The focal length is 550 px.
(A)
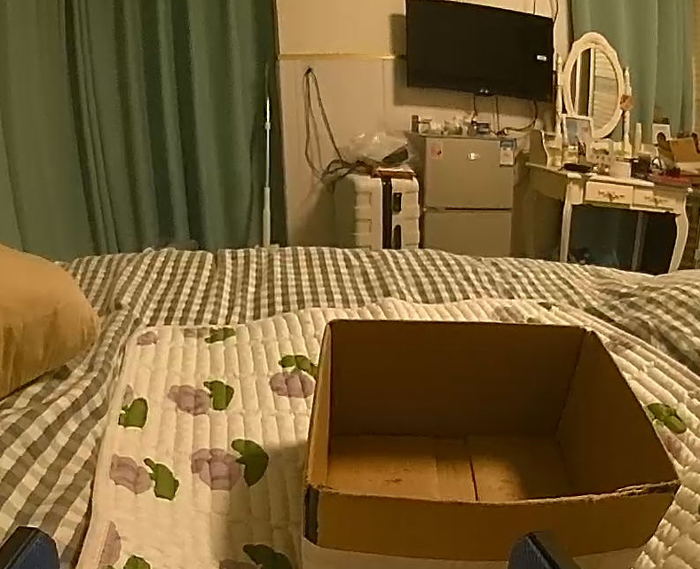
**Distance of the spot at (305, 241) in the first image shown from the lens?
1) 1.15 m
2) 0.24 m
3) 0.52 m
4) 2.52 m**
4

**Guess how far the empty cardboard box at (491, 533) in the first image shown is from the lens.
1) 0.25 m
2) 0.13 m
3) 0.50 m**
1

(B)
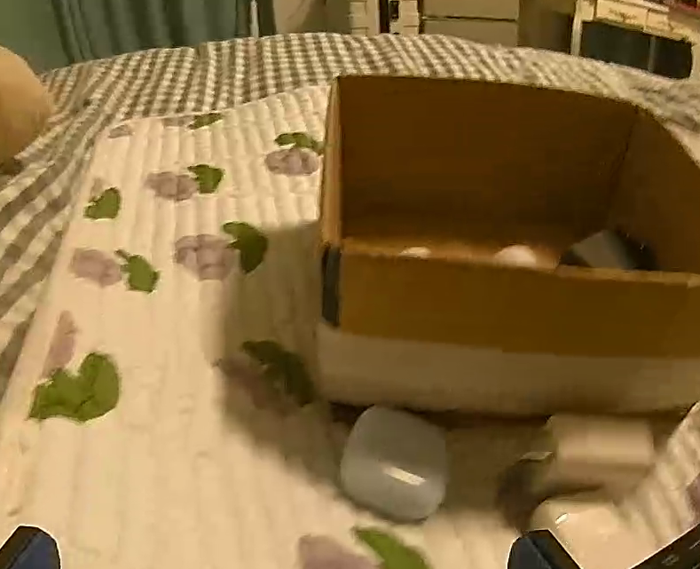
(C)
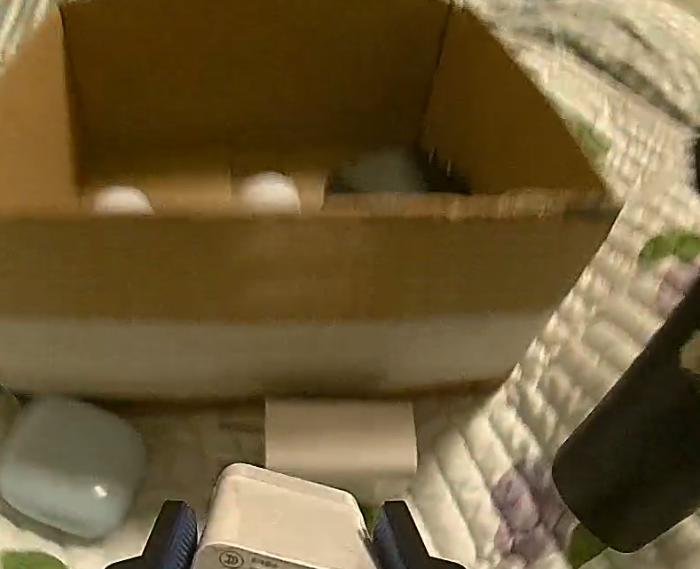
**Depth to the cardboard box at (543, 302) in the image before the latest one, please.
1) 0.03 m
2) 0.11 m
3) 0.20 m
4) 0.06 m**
3

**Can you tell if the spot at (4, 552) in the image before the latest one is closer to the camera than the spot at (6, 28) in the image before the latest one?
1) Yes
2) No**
1

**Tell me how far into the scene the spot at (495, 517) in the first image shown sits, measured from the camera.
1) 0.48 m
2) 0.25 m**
2

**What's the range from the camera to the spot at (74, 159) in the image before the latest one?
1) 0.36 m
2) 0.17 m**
1

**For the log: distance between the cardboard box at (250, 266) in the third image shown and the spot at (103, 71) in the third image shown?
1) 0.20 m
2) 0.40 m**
1

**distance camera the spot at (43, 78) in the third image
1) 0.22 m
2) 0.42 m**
1

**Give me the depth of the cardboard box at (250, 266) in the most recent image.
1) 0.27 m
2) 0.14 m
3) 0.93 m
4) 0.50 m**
2

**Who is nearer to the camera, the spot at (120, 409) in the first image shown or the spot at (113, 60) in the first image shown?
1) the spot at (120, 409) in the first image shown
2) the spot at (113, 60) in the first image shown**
1

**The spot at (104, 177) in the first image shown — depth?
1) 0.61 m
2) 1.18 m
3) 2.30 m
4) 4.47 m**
3

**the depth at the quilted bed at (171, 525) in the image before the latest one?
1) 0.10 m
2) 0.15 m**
2

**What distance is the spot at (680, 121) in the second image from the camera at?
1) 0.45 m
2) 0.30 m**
1

